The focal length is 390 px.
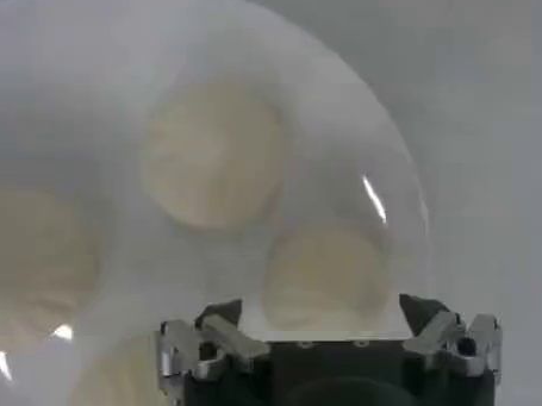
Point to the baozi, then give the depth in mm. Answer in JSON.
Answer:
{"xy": [324, 278], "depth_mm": 249}

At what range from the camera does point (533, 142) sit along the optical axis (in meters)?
0.299

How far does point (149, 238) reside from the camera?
226 millimetres

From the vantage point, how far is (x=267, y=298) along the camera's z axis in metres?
0.241

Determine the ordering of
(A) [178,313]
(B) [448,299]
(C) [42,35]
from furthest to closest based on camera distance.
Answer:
1. (B) [448,299]
2. (A) [178,313]
3. (C) [42,35]

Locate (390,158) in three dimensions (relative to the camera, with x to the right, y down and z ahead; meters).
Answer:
(0.076, -0.028, 0.241)

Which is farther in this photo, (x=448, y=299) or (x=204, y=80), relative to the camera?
(x=448, y=299)

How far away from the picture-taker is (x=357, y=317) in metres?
0.252

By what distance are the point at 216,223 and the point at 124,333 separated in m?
0.079

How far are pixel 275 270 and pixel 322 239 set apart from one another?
0.117ft

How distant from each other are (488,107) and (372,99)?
0.401 ft

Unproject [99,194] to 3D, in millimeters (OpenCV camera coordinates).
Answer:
(-93, -4, 220)

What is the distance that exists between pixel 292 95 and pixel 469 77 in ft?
0.498

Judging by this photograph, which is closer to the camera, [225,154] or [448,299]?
[225,154]

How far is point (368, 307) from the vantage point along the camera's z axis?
0.828 feet

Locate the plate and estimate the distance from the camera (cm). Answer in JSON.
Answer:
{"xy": [393, 185], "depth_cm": 24.4}

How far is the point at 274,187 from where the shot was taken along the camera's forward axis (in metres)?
0.242

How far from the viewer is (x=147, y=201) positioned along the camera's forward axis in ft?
0.742

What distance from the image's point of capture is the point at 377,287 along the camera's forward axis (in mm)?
252
